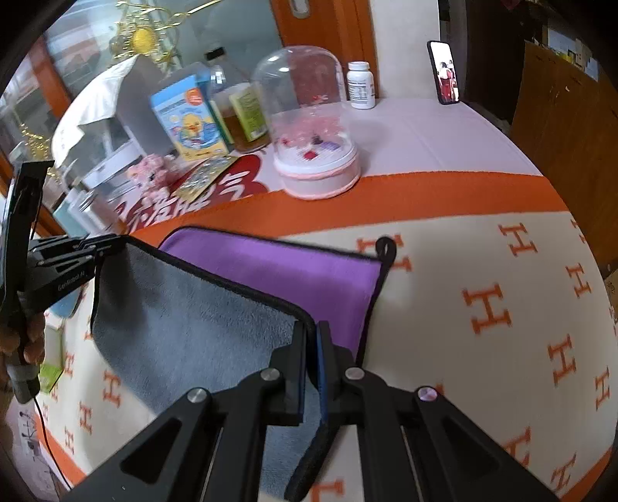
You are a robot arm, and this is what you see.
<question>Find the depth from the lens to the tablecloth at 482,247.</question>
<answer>Roughly 19.9 cm from the viewpoint.</answer>
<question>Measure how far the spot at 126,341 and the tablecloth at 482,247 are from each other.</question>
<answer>Estimated: 38.4 cm.</answer>
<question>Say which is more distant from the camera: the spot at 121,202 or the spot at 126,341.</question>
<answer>The spot at 121,202 sits farther back.</answer>
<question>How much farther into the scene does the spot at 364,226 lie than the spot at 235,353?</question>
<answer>Looks like 8.7 cm.</answer>
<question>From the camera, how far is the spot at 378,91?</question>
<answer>Estimated at 41.1 cm.</answer>
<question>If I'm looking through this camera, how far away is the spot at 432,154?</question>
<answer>About 28.5 cm from the camera.</answer>
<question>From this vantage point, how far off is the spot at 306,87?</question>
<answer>About 17.8 cm from the camera.</answer>
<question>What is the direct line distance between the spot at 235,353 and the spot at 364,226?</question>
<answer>It comes to 17.4 cm.</answer>
